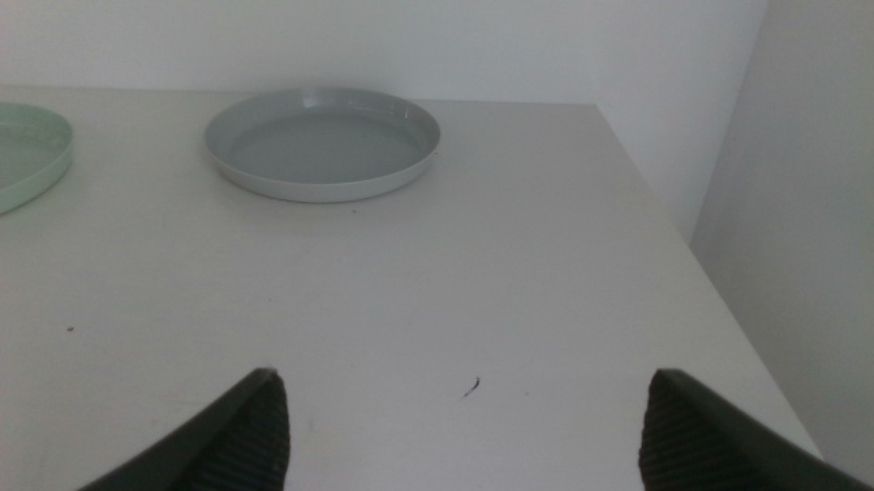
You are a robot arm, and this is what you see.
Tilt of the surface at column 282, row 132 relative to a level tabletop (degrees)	1
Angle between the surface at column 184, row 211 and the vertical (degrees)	90
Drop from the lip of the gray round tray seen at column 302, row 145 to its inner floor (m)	0.018
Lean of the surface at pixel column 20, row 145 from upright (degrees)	90
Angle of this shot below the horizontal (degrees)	35
